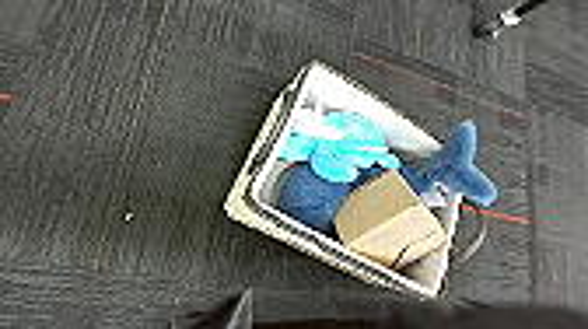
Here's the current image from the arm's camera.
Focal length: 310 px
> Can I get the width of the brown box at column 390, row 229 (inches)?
Something like 4.7 inches.
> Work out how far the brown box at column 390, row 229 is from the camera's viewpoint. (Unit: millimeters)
About 496 millimeters.
